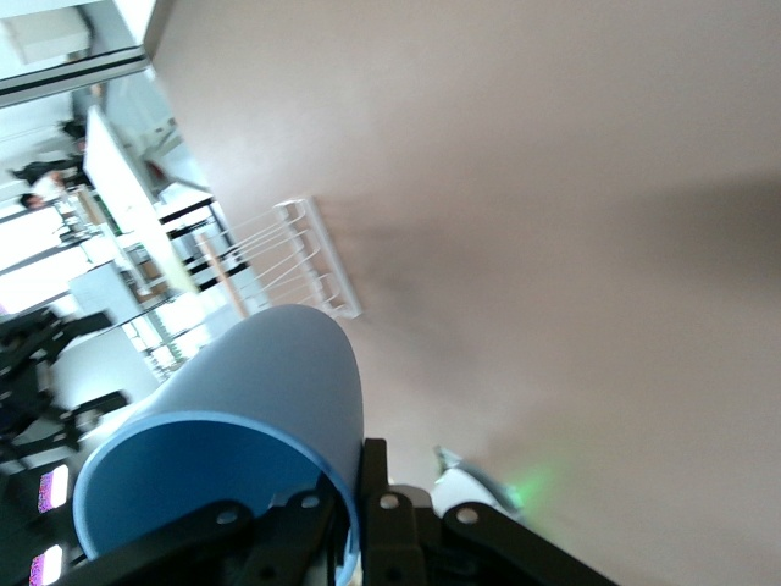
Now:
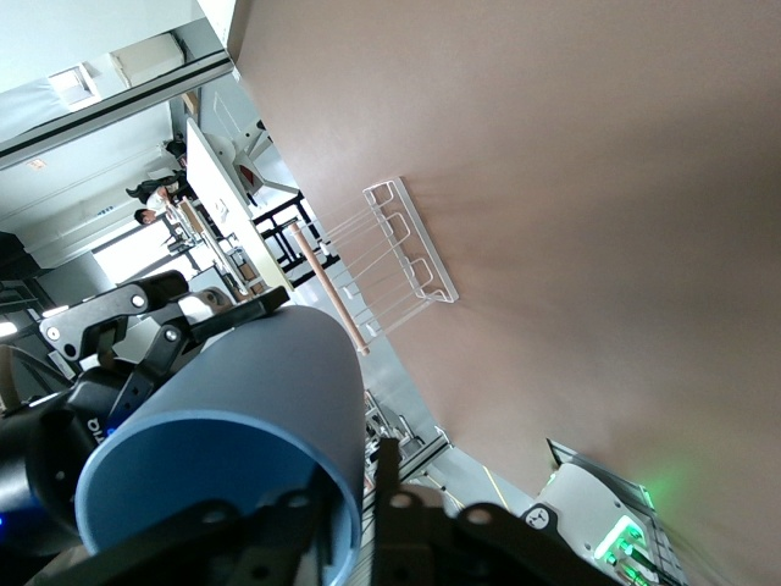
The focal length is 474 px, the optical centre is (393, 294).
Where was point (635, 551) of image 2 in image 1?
hidden
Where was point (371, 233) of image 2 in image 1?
[282, 247]
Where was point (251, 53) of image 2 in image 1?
[168, 57]
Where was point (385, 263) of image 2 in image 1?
[293, 276]
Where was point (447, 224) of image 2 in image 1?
[352, 245]
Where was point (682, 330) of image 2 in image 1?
[540, 353]
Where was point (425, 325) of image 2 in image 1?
hidden
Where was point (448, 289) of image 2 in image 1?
[352, 305]
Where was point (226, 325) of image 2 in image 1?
moved
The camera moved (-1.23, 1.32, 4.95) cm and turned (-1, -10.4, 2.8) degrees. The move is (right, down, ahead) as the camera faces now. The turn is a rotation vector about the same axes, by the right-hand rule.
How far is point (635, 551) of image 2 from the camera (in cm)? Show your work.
In image 1: hidden, so can't triangulate
Depth by eye ~ 69.1 cm
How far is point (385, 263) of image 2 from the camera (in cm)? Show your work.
In image 1: (293, 276)
Lens distortion: small
Without the rotation = (293, 276) rotated by (1, 10.4, -2.8) degrees = (379, 271)
Shift in y = 271 - 263 = 8 px, too small to triangulate
Depth by eye ~ 100.1 cm
